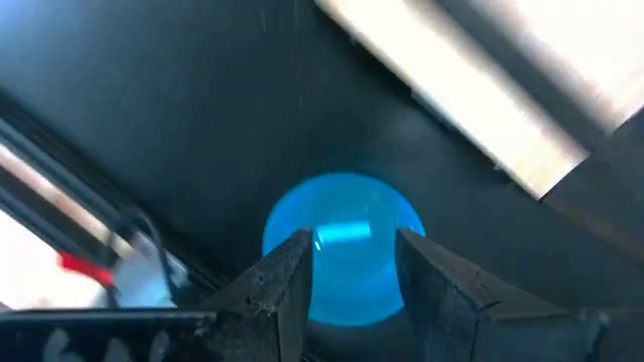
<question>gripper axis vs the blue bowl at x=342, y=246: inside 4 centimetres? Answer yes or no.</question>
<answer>No.</answer>
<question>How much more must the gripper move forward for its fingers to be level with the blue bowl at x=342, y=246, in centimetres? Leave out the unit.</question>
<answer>15.2</answer>
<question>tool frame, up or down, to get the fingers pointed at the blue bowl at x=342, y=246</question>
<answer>down</answer>
